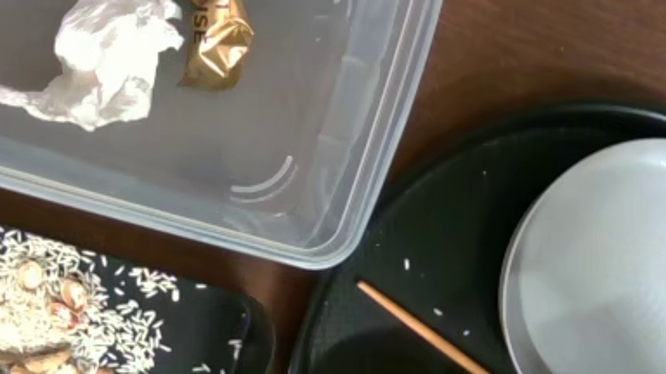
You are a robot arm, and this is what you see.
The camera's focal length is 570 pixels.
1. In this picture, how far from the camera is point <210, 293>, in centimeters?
~32 centimeters
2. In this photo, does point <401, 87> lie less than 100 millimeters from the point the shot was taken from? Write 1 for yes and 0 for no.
0
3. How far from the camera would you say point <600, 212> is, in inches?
~15 inches
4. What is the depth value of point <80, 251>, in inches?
~12 inches
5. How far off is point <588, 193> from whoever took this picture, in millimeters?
~370 millimeters
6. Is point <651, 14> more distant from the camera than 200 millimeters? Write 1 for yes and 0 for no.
1
